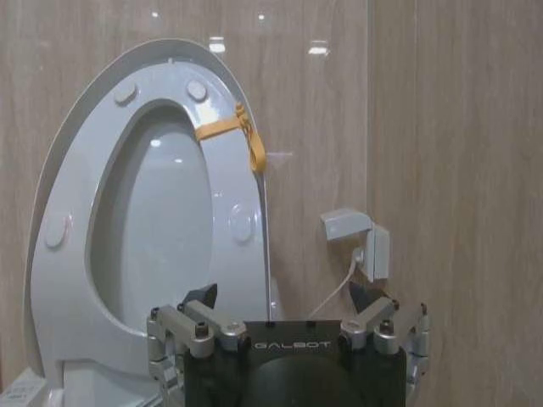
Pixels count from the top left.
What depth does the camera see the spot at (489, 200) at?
35.0 centimeters
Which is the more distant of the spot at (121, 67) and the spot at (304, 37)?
the spot at (304, 37)
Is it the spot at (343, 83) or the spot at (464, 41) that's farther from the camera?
the spot at (343, 83)
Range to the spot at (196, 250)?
49.2 centimeters
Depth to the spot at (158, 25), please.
74.8 centimeters
